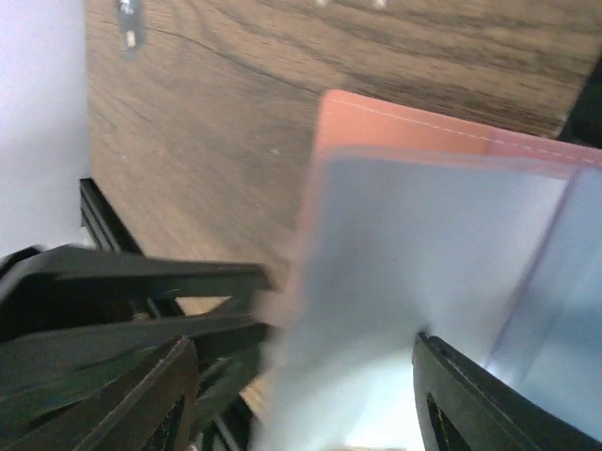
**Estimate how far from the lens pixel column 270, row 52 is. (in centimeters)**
15.9 cm

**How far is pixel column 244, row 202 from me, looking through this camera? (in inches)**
7.6 in

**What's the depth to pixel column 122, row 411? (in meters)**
0.061 m

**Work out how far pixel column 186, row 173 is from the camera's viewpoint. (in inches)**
9.5 in

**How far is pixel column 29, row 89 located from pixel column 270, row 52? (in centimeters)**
41.0 cm

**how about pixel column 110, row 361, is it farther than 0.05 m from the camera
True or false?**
true

